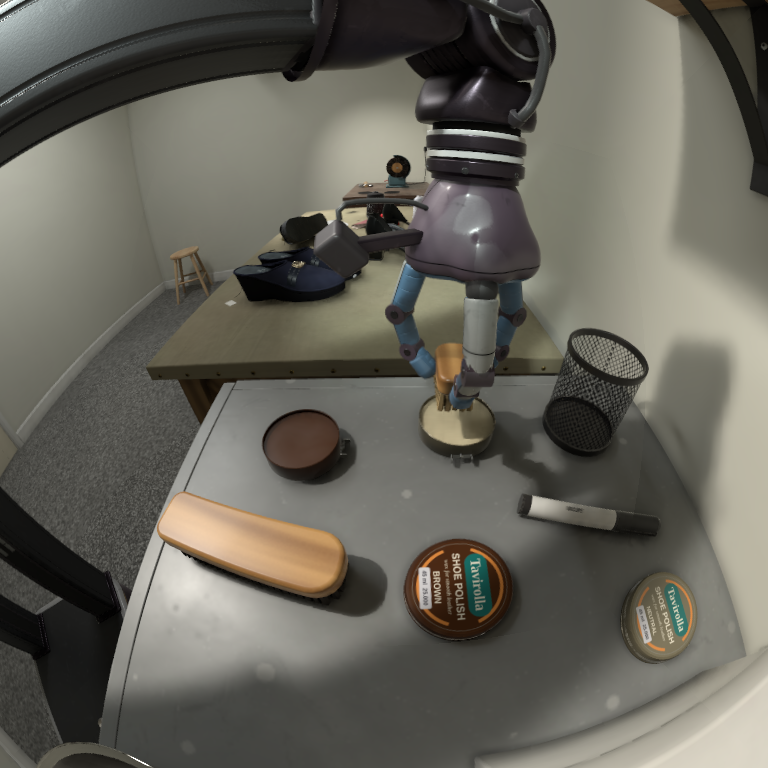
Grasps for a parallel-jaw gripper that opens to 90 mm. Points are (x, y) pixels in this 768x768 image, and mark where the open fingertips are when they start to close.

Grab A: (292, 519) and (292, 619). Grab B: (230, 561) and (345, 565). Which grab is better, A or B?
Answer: A

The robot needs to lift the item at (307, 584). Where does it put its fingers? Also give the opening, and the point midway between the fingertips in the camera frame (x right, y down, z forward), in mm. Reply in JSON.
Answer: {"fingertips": [[196, 578], [284, 518]], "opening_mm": 88, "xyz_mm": [-110, 126, 216]}

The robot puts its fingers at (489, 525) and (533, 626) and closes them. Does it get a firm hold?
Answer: No

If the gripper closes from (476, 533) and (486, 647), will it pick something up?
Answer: Yes

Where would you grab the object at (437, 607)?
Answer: [[405, 559], [513, 616]]

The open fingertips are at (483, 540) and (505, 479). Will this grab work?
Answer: No

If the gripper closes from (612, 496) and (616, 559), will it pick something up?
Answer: Yes

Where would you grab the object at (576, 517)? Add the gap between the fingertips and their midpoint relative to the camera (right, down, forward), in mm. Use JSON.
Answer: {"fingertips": [[589, 540], [590, 504]], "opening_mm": 36, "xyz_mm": [171, 114, 223]}

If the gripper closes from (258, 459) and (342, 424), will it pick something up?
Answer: Yes

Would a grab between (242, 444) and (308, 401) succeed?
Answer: No

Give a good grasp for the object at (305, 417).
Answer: [[261, 460], [350, 432]]

